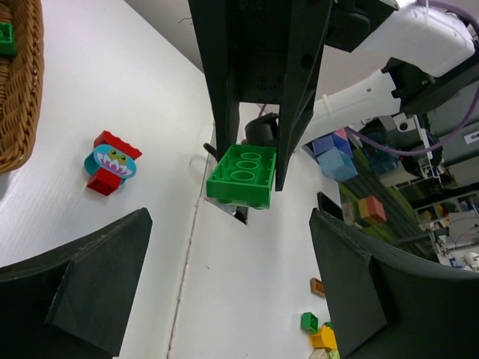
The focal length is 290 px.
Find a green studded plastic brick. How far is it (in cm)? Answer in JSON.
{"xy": [251, 190], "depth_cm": 14.3}
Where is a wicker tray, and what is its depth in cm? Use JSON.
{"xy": [22, 70], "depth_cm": 34.3}
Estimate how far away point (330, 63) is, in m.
0.734
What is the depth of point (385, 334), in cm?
7.5
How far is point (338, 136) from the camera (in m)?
1.095
